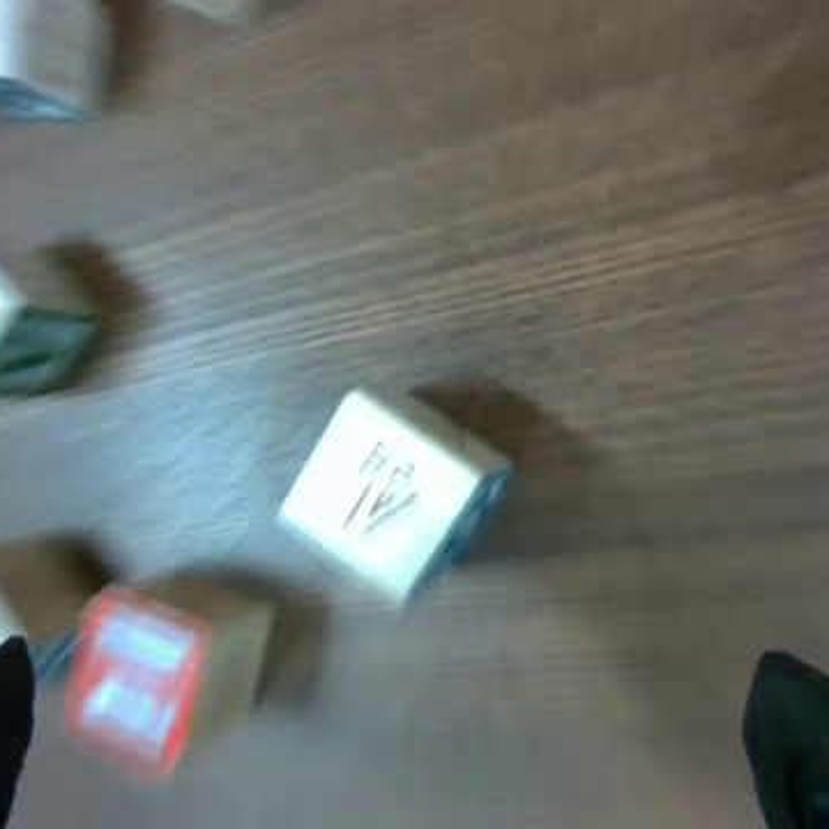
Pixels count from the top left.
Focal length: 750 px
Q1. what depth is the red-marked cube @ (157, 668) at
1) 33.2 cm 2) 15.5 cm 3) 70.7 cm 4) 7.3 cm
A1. 2)

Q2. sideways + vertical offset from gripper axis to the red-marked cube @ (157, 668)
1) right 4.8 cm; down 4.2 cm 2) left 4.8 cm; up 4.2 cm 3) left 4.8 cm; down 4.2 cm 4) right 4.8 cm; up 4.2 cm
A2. 3)

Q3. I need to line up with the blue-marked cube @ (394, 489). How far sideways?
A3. right 0.1 cm

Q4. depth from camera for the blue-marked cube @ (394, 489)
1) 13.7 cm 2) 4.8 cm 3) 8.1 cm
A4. 1)

